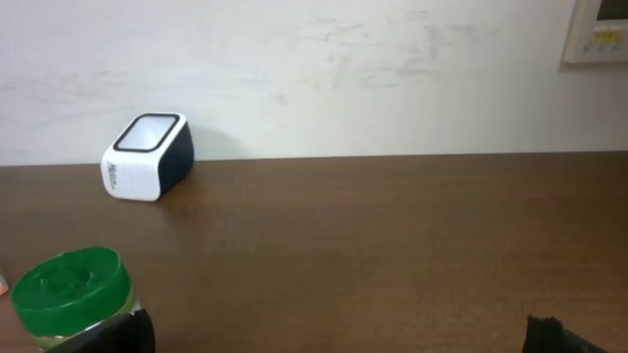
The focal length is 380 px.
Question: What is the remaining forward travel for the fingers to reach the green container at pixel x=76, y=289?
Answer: 4.9 in

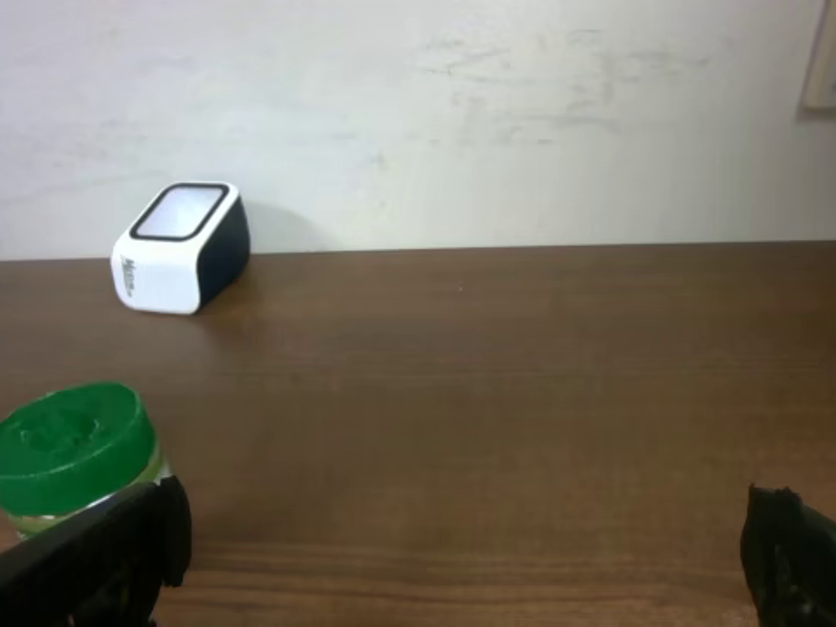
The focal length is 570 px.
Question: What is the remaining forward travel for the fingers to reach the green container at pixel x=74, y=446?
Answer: 4.9 in

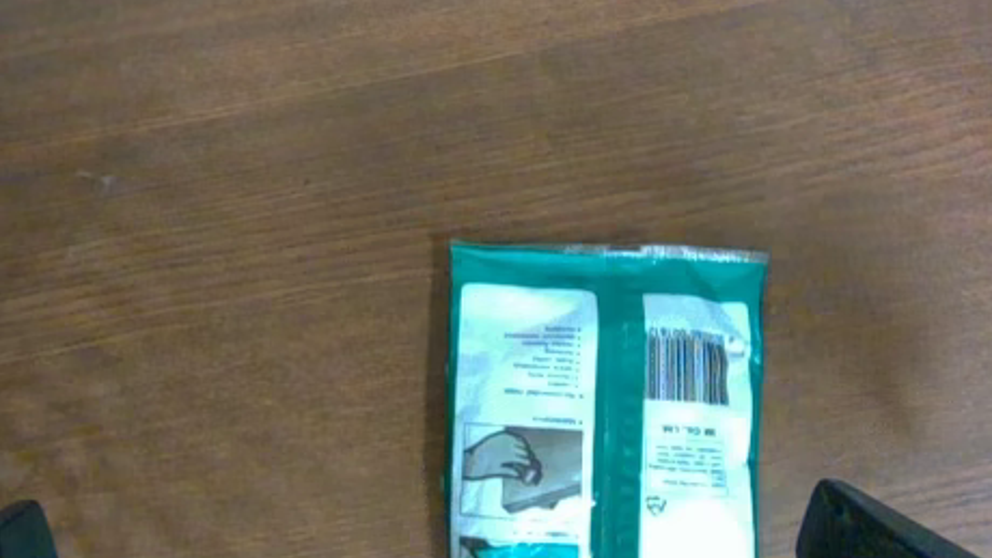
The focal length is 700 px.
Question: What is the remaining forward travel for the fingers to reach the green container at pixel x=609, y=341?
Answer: 7.7 in

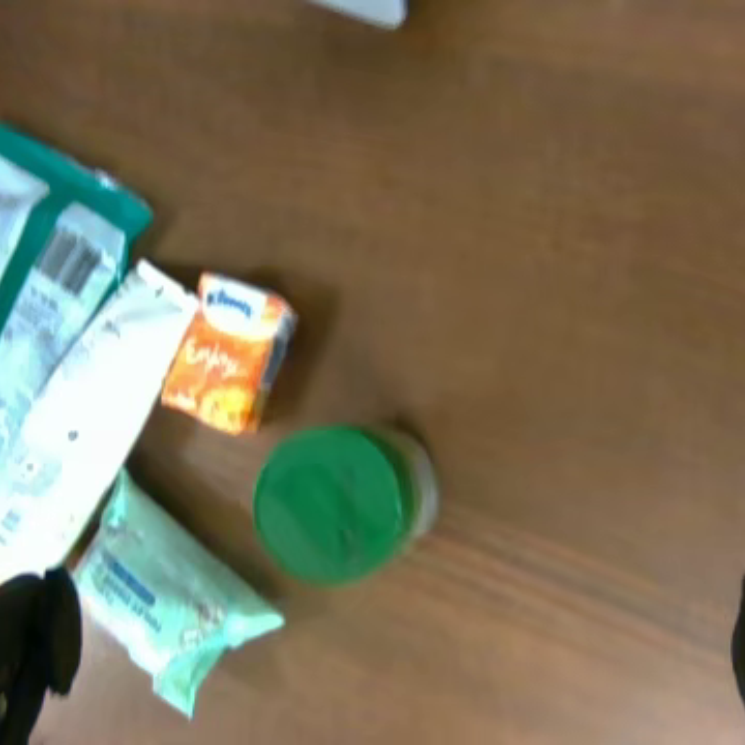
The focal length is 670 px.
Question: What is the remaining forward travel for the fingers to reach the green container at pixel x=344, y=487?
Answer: 6.3 in

